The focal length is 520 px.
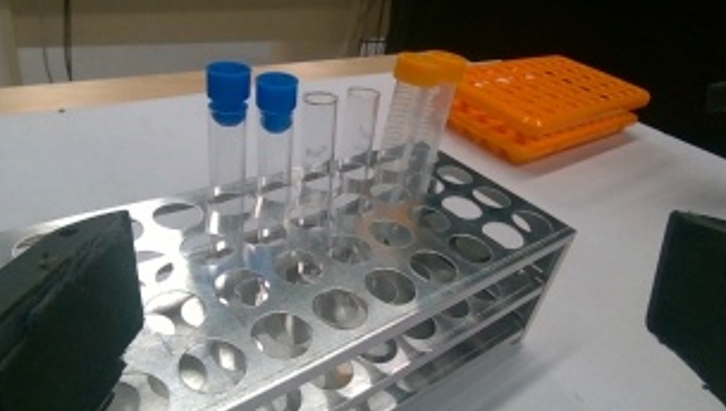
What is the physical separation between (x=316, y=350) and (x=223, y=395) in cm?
3.1

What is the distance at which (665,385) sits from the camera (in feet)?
0.918

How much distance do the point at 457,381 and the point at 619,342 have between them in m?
0.112

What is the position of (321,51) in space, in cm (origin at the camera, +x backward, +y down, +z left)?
(-198.1, -58.5, 16.0)

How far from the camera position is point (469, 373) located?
25.9cm

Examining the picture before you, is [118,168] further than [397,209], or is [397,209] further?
[118,168]

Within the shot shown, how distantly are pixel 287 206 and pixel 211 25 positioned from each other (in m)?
1.628

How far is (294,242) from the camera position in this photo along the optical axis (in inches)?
7.75

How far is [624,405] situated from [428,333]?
5.06 inches

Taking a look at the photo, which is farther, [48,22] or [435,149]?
[48,22]

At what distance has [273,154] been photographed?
0.213 meters

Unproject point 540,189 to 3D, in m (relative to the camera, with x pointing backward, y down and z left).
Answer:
(-0.448, -0.013, -0.151)

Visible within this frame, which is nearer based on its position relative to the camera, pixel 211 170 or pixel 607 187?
pixel 211 170

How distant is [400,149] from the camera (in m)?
0.262

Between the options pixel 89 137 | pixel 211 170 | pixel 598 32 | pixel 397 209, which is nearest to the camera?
pixel 211 170

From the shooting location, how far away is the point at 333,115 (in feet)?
0.732

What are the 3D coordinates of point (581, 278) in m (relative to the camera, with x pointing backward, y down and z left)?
(-0.349, 0.049, -0.145)

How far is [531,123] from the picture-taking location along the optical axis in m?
0.447

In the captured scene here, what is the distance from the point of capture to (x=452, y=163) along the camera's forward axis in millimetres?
283

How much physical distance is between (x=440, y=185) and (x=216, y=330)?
0.469ft

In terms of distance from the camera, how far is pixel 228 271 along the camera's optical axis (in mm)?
177

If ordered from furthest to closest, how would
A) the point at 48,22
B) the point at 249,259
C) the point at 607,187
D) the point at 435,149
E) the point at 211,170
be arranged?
1. the point at 48,22
2. the point at 607,187
3. the point at 435,149
4. the point at 211,170
5. the point at 249,259

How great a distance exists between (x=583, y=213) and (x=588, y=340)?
0.155m
